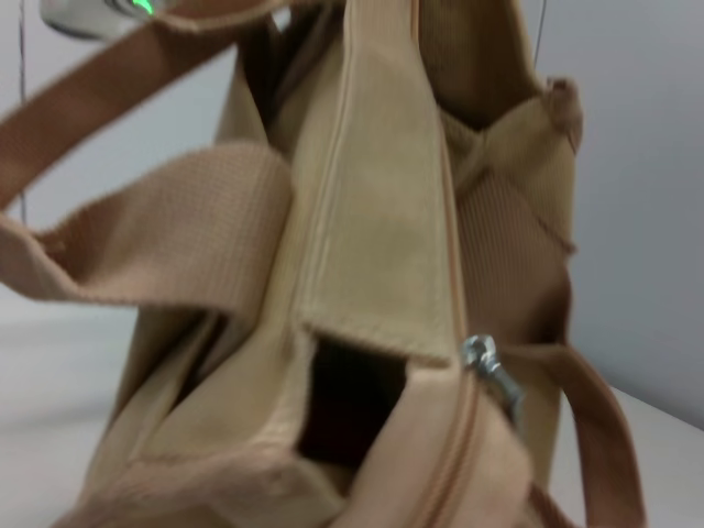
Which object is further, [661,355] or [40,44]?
[40,44]

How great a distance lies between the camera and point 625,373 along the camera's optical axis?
0.698 metres

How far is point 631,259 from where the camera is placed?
2.198ft

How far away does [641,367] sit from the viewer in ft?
2.242

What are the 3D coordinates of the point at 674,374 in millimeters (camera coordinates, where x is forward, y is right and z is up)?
(657, 308, -106)

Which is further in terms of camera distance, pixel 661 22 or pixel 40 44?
pixel 40 44

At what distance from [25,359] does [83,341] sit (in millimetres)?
57

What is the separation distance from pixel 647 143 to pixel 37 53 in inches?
27.71

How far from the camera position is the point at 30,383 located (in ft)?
1.848

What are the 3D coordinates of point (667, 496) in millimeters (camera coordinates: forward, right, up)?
(511, 234, -176)

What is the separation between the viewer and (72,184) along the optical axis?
2.908 feet

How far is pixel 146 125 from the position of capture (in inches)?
36.12

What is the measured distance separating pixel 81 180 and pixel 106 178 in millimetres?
30

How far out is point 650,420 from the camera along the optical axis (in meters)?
0.645

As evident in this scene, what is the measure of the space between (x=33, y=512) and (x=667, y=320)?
0.562 meters

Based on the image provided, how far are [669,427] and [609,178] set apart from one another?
246 millimetres

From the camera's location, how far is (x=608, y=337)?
2.311 ft

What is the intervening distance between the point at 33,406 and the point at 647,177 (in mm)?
576

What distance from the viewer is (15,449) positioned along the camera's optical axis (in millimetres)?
470

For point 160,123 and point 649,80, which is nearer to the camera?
point 649,80

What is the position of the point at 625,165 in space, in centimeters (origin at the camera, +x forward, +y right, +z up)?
(65.6, 25.9, 9.8)
